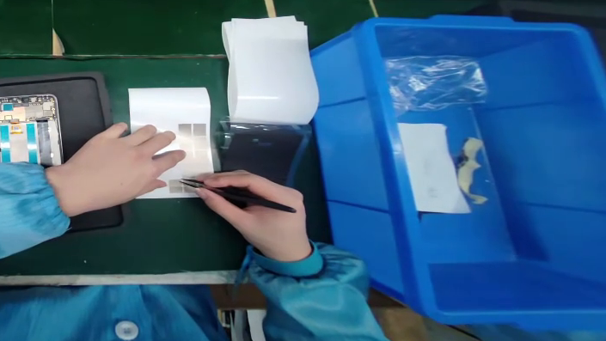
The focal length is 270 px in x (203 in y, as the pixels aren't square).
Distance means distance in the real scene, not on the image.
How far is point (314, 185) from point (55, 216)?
1.110ft

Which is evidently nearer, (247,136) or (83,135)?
(83,135)

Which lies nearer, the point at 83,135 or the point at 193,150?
the point at 83,135

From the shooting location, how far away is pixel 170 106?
32.2 centimetres

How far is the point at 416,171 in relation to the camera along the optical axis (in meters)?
0.52

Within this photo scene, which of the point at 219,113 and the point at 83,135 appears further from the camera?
the point at 219,113

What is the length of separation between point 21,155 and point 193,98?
0.754 ft

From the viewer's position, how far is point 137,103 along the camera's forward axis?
30.0cm

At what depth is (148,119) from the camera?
0.31 metres

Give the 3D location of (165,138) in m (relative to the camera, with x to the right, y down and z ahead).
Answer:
(-0.114, -0.034, 0.285)

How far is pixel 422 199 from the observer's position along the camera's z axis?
513 mm

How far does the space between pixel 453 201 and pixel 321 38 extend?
0.30 m

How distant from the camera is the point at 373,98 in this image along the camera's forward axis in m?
0.37

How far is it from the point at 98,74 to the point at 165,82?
0.10m

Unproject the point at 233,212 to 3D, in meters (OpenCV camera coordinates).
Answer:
(-0.056, 0.062, 0.325)

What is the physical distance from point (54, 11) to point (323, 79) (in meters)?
0.36

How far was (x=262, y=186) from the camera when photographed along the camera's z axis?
324mm

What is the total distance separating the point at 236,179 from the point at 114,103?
0.595ft

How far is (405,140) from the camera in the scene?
510mm

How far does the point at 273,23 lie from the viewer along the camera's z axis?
381 mm

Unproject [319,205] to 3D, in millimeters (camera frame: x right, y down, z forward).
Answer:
(20, 58, 465)
